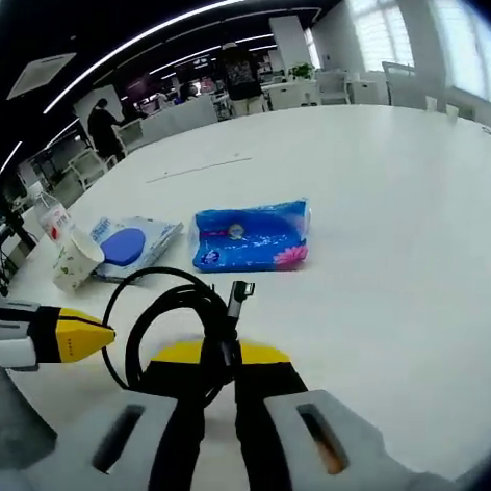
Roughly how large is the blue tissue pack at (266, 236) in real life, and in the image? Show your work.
Actual span ≈ 13.9 cm
Opposite edges: (191, 240), (307, 234)
Span in pixels = √((307 - 191)² + (240 - 234)²) = 116 px
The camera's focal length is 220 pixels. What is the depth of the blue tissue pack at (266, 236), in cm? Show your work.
Depth = focal length · actual span / span in pixels = 220 · 13.9 / 116 = 26.4 cm
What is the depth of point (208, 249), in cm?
26.3
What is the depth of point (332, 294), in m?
0.18
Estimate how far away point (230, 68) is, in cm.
179.8
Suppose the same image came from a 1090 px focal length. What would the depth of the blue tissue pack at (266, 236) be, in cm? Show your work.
Depth = focal length · actual span / span in pixels = 1090 · 13.9 / 116 = 130.6 cm
